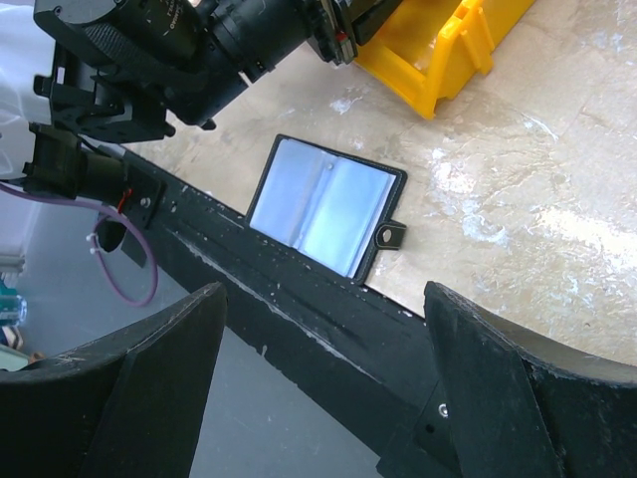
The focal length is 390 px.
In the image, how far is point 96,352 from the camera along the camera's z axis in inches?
3.22

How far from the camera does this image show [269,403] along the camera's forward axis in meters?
0.373

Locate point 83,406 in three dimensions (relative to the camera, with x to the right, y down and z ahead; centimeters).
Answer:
(-4.0, 2.7, 6.4)

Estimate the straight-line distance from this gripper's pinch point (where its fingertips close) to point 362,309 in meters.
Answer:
0.190

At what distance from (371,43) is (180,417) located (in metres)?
0.300

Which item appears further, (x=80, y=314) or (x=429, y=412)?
(x=80, y=314)

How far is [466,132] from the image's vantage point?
30.3cm

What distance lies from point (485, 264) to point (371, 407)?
14.5 cm

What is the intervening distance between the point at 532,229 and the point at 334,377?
0.197 meters

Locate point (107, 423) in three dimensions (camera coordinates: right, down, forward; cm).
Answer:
(-4.0, 3.3, 7.1)

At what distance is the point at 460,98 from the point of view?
308 millimetres

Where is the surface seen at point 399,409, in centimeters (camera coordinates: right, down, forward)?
(5.7, 12.8, 30.3)

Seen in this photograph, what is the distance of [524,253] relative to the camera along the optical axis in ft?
0.891

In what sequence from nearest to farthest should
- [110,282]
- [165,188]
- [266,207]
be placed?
[266,207] → [165,188] → [110,282]

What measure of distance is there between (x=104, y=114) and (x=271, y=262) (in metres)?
0.195

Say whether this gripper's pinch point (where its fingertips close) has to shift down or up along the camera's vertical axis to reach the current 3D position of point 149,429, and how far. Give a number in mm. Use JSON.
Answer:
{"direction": "down", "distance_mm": 23}

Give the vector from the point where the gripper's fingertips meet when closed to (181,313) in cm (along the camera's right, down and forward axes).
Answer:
(-3.9, 0.1, -4.0)

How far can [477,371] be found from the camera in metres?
0.097

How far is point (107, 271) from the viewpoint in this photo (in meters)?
0.564

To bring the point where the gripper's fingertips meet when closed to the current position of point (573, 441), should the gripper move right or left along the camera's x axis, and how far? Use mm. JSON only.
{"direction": "right", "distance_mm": 40}

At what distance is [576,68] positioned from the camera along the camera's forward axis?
0.265 meters

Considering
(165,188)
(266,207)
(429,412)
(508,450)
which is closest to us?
(508,450)

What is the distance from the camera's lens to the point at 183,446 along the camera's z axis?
107 millimetres

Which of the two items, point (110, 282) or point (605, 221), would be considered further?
point (110, 282)

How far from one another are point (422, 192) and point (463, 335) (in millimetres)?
225

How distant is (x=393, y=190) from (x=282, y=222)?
115mm

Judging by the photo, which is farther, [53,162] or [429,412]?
[53,162]
